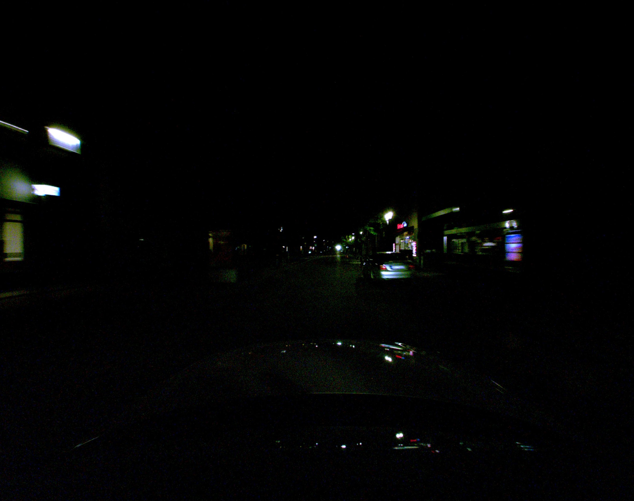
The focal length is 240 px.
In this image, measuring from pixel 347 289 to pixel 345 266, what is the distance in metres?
11.8

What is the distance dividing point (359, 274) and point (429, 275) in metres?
3.99

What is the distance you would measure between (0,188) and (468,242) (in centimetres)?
2046

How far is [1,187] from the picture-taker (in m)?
8.98

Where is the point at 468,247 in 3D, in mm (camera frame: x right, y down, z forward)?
(7903, -101, 12780)

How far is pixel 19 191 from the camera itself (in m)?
9.54

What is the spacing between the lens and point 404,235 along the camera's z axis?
24001 millimetres

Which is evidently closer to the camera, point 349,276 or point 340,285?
point 340,285

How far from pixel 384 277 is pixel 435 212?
28.3 feet

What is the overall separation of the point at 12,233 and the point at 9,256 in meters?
1.02

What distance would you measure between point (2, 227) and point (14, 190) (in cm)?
175

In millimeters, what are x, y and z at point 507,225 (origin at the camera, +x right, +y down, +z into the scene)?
(7716, -965, 9857)

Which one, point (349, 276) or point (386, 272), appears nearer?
point (386, 272)

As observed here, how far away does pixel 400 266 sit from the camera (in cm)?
985

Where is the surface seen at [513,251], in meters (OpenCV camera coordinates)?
(7.73, 0.09, 9.53)

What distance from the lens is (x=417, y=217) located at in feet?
65.3

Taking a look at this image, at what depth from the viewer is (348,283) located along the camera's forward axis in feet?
34.8

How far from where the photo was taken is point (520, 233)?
894 centimetres

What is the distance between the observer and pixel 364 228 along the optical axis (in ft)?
75.7

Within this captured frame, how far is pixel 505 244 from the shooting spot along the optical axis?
32.0ft
